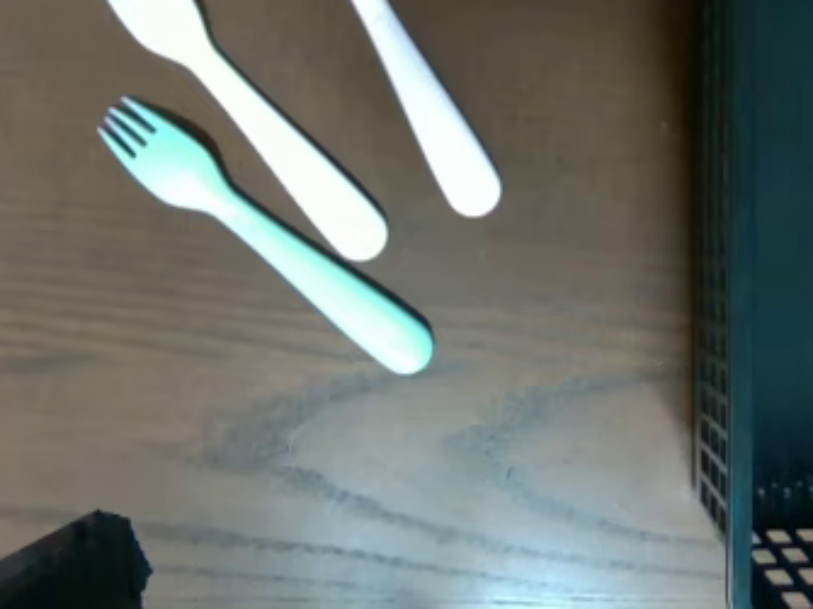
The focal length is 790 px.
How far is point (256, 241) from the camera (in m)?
0.313
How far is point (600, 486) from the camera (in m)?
0.325
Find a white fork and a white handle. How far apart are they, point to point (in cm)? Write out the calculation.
White fork: at (154, 3), depth ~ 30.4 cm
White handle: at (343, 214), depth ~ 31.2 cm
Offset in the image plane ~ 10.9 cm
Depth offset = 31.2 - 30.4 = 0.8 cm
Distance = sqrt(offset in the image plane**2 + depth offset**2) = sqrt(10.9**2 + 0.8**2) = 10.9 cm
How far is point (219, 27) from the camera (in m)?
0.310
